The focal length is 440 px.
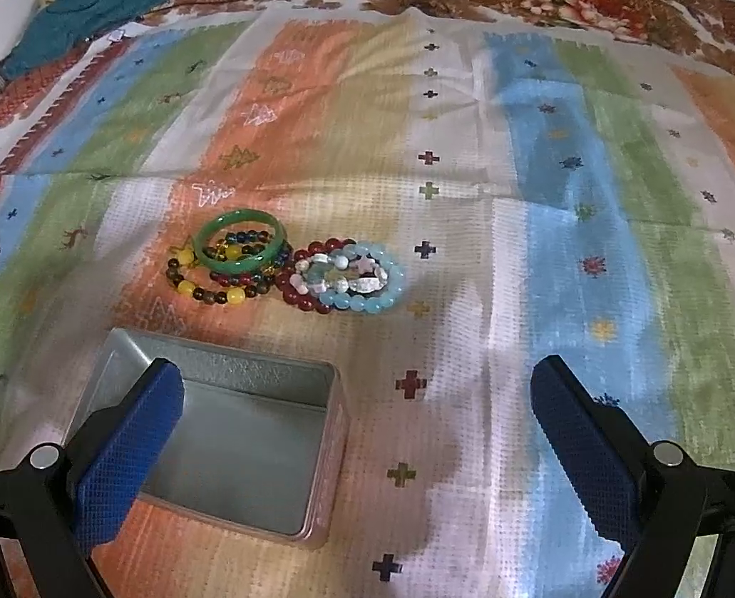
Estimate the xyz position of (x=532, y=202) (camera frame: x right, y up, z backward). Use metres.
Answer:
(0.144, 0.081, -0.354)

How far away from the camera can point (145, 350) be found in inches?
9.72

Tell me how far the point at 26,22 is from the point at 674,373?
4.520 ft

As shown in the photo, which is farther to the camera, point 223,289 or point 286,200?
point 286,200

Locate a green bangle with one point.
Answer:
[242,247]

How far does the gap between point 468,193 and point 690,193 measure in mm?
265

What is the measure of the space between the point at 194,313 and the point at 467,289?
0.670 feet

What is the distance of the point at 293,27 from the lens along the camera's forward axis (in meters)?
0.569

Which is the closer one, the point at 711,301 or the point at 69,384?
the point at 69,384

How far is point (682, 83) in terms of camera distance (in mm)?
496

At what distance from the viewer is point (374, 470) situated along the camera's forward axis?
0.803ft

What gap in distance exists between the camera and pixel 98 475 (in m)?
0.069

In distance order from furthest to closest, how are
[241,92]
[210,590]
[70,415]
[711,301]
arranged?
[241,92] → [711,301] → [70,415] → [210,590]

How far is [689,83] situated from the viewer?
0.499m

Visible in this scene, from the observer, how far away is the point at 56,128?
1.544 ft

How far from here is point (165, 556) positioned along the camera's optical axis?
8.28 inches

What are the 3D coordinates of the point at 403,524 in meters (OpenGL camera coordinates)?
(0.020, -0.126, -0.220)

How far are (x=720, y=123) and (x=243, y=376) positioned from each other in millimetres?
685
